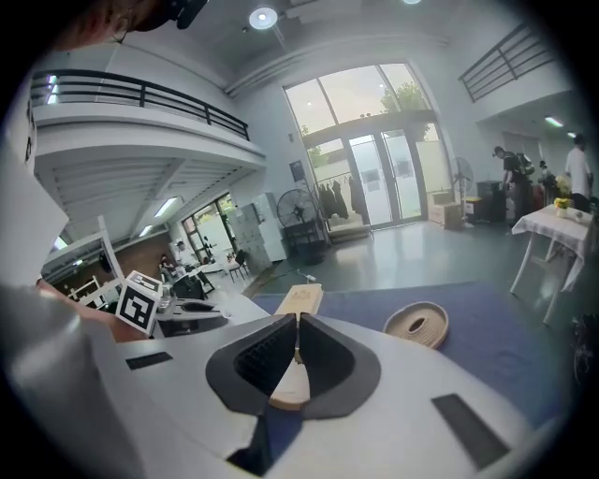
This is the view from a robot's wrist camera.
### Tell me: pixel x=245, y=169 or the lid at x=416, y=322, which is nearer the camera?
The lid at x=416, y=322 is the nearer one.

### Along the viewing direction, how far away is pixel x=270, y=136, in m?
I'd estimate 2.858 metres.

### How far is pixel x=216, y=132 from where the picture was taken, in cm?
The depth is 169.1 centimetres.

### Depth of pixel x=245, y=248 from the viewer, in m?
I'd estimate 3.605 metres.

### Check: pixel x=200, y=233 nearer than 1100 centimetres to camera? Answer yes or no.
yes

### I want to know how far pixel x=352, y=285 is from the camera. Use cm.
Its depth is about 175.8 centimetres.

